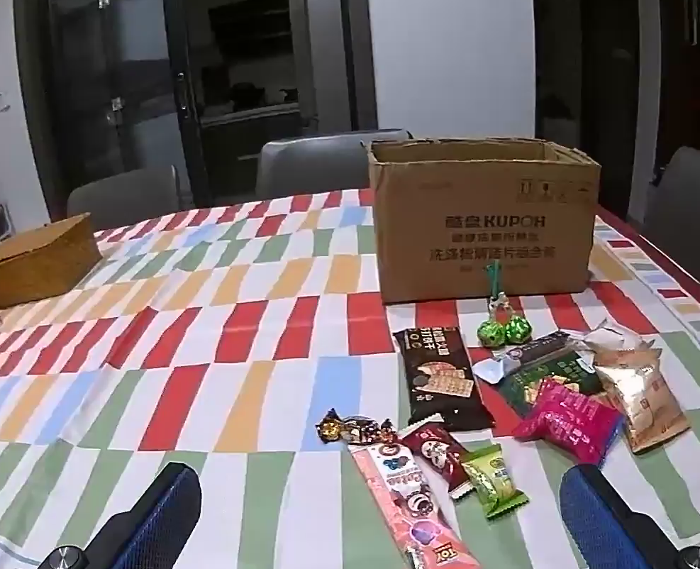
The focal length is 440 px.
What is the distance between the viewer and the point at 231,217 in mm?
819

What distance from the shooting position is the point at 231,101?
331.0 cm

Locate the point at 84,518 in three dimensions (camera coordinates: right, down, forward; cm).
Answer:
(-19.8, 16.0, 24.0)

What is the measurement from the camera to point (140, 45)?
1493 millimetres

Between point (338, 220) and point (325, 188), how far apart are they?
11.12 inches

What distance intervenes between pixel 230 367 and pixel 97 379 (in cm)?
15.4

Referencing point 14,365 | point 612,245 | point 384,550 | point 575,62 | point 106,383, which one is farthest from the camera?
point 575,62

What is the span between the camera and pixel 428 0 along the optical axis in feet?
4.247

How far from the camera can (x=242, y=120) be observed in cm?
341.6

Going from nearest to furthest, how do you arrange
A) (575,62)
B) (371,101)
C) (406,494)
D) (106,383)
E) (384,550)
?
(384,550) < (406,494) < (106,383) < (371,101) < (575,62)

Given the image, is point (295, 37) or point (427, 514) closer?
point (427, 514)

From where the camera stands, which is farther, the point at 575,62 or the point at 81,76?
the point at 575,62

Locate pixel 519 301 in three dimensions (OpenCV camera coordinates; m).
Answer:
(0.180, 0.016, 0.441)

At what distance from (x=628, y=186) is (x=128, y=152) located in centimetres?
300.2

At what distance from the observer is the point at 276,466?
0.282 meters

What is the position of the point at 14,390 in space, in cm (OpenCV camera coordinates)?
(-40.2, 10.7, 39.4)

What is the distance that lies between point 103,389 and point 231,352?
0.141m

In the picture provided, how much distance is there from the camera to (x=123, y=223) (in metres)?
0.951

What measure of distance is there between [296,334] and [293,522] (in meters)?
0.212

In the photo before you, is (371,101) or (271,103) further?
(271,103)

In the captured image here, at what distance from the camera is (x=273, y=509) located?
0.816ft

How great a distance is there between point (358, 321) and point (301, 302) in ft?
0.266

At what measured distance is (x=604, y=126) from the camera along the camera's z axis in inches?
110.80
